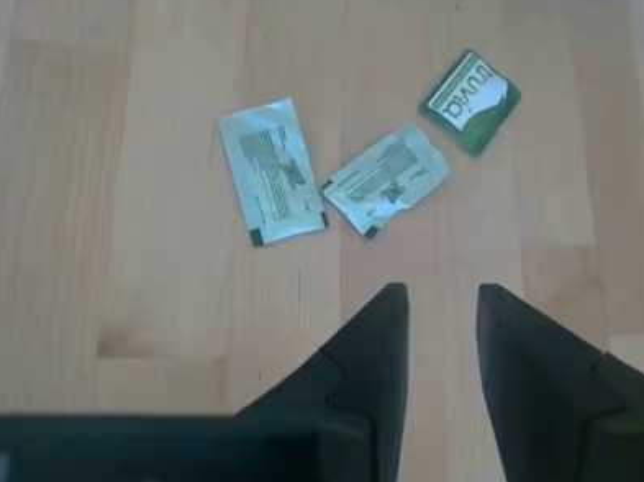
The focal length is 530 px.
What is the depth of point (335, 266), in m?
0.237
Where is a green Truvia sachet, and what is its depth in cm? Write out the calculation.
Pixel: (472, 100)
Opposite edges: (444, 79), (500, 125)
Size in the image = √((500 - 444)² + (125 - 79)²) = 72 px
True size ≈ 3.8 cm
Depth = focal length × true size / size in the image = 530 × 3.8 / 72 = 28.0 cm
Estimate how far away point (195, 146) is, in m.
0.230
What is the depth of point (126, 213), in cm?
21.4
